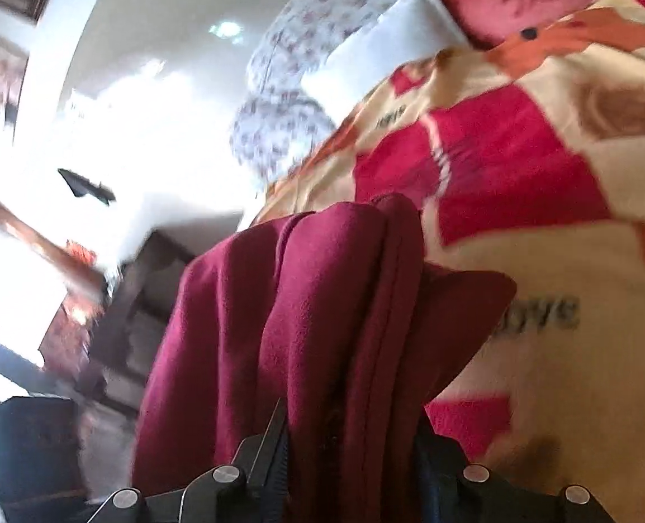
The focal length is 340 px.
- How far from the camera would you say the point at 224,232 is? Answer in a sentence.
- From where the picture was taken, the point at 224,232 is about 182.2 centimetres away.
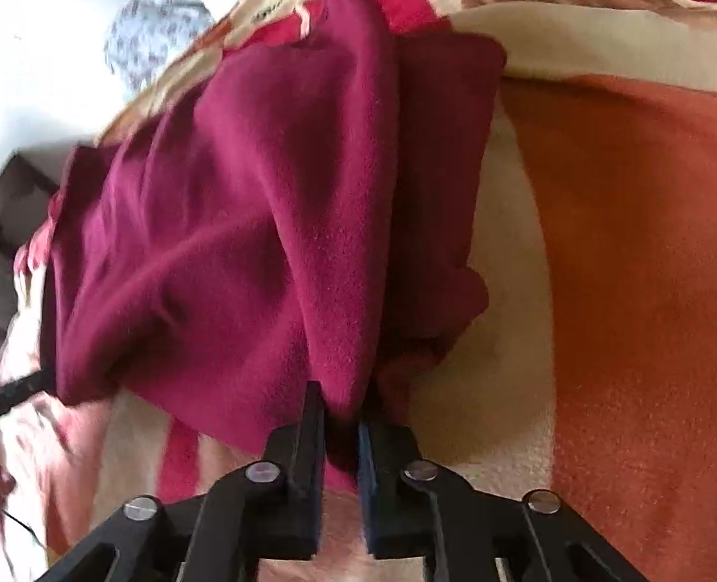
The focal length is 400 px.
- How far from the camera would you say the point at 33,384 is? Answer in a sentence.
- From where the picture was taken, the point at 33,384 is about 22.6 centimetres away.
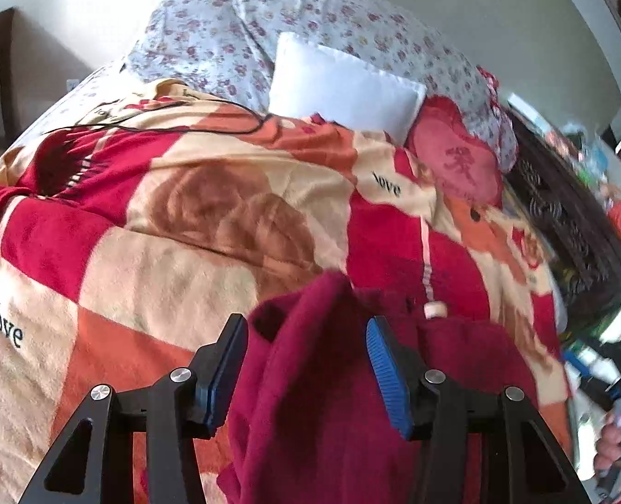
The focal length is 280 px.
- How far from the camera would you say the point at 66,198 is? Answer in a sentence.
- From where the picture was taken, the point at 66,198 is about 22.3 centimetres away.
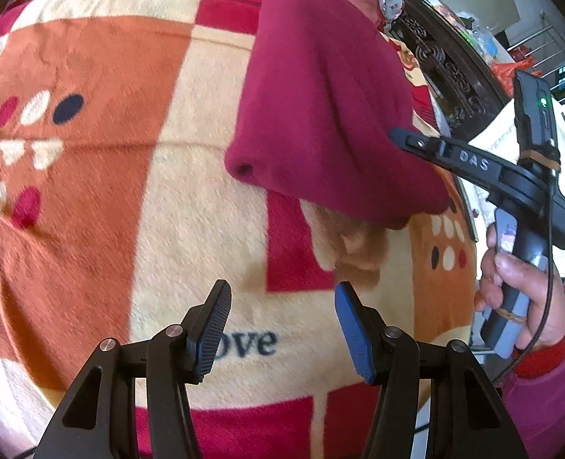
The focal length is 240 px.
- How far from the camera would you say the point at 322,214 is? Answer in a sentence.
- From where the picture was taken, the point at 322,214 is about 18.4 centimetres away.
